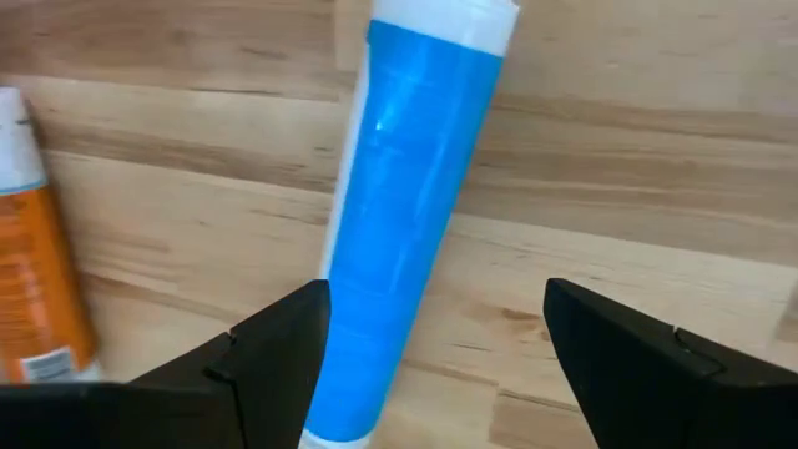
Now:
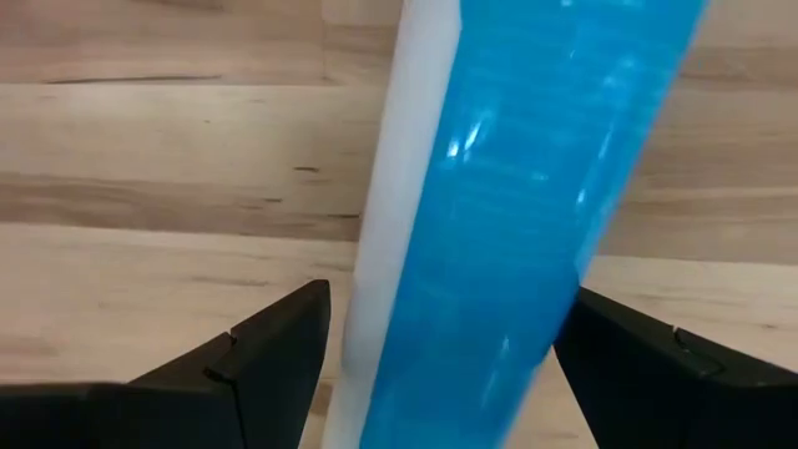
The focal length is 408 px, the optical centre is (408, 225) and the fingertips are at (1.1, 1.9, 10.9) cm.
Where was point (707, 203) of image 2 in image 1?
[557, 191]
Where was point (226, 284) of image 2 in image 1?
[270, 216]
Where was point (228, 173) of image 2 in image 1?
[278, 148]
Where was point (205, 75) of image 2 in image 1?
[273, 91]
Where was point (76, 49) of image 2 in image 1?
[209, 72]
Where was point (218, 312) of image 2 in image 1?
[267, 234]
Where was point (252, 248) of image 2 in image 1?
[286, 194]
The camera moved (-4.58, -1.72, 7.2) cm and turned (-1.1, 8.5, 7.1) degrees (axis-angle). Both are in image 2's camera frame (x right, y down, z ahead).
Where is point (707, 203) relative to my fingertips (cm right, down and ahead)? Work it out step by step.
Match in image 1: (557, 191)
Lens distortion: small
Corrected for the turn = (557, 191) rotated by (1.1, -8.5, -7.1) degrees = (486, 171)
Shift in x = 486 - 707 = -221 px
Pixels from centre = 486 - 408 = 78 px
Depth = (focal length * move right - pixels from centre * move ahead) / shift = (408 * (-4.58) - 78 * 7.2) / (-221) = (-1868.64 - 561.6) / (-221) = -2430.24 / (-221) = 11.0 cm
Right of the camera = (x - centre x) * depth / focal length = (707 - 408) * 11.0 / 408 = 8.1 cm
Down from the camera = (y - centre y) * depth / focal length = (203 - 225) * 11.0 / 408 = -0.6 cm
From the fingertips = (right, down, depth) - fingertips = (8.1, -0.6, 11.0) - (1.1, 1.9, 10.9) = (7.0, -2.5, 0.1) cm
Between the fingers? no
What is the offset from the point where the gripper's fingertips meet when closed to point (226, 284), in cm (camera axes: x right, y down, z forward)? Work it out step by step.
Match in image 1: (270, 216)
Lens distortion: small
Corrected for the turn = (270, 216) rotated by (1.1, -8.5, -7.1) degrees = (198, 229)
Shift in y = 229 - 284 = -55 px
Pixels from centre = 229 - 225 = 4 px
Depth = (focal length * move down - pixels from centre * move ahead) / shift = (408 * (-1.72) - 4 * 7.2) / (-55) = (-701.76 - 28.8) / (-55) = -730.56 / (-55) = 13.3 cm
Right of the camera = (x - centre x) * depth / focal length = (226 - 408) * 13.3 / 408 = -5.9 cm
Down from the camera = (y - centre y) * depth / focal length = (284 - 225) * 13.3 / 408 = 1.9 cm
From the fingertips = (right, down, depth) - fingertips = (-5.9, 1.9, 13.3) - (1.1, 1.9, 10.9) = (-7.0, 0.0, 2.4) cm
Between the fingers? no
